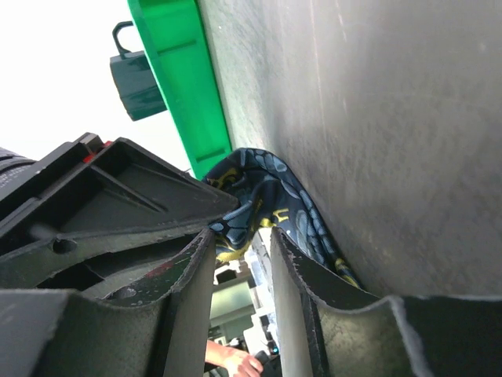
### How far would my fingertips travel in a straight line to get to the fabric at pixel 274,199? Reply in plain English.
Measured at the fingertips, my distance to the fabric at pixel 274,199 is 3 centimetres.

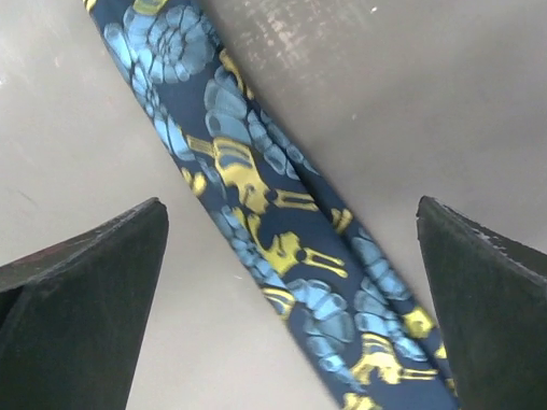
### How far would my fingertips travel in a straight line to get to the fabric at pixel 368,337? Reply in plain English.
Measured at the fingertips, my distance to the fabric at pixel 368,337 is 7 centimetres.

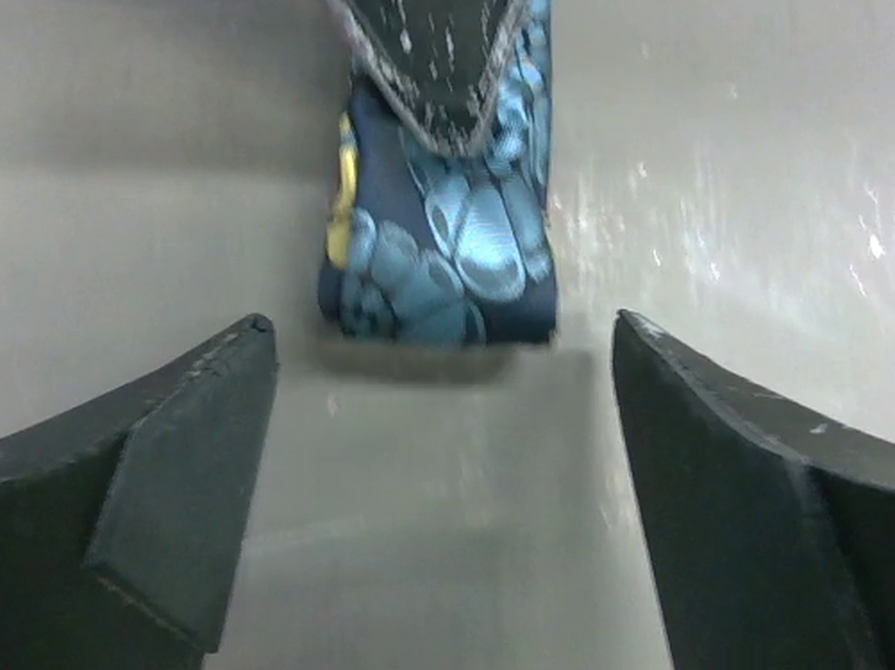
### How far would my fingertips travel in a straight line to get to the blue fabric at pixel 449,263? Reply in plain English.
Measured at the fingertips, my distance to the blue fabric at pixel 449,263 is 2 centimetres.

